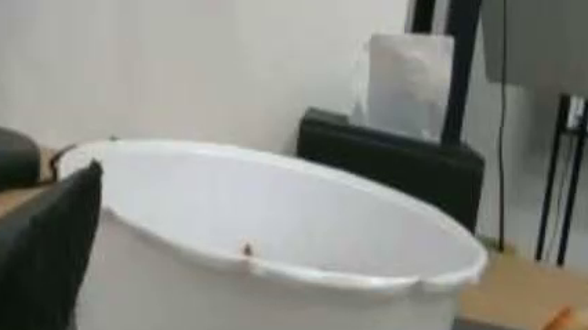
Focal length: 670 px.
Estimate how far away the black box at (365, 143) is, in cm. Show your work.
Actual span ≈ 19.6 cm
Opposite edges: (304, 117), (479, 193)
Span in the image = sqrt((479 - 304)^2 + (193 - 117)^2) = 191 px
Depth = focal length * actual span / span in the image = 670 * 19.6 / 191 = 68.8 cm
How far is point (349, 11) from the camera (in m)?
0.822
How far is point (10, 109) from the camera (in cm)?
86.5
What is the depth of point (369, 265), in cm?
45.2
